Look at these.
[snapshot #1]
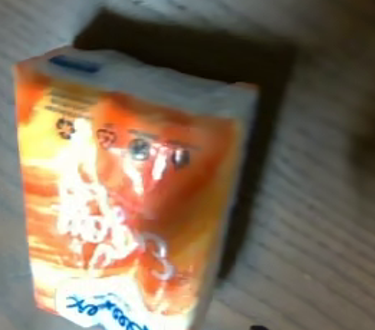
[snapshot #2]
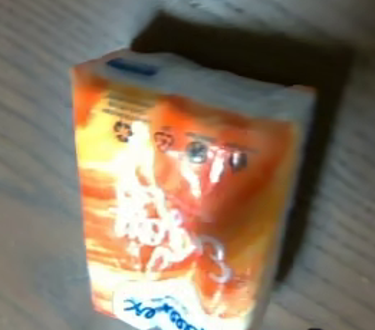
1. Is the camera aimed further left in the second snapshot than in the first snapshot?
yes
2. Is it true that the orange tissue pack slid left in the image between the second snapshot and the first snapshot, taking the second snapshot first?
yes
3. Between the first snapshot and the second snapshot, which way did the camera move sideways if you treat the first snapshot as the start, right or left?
left
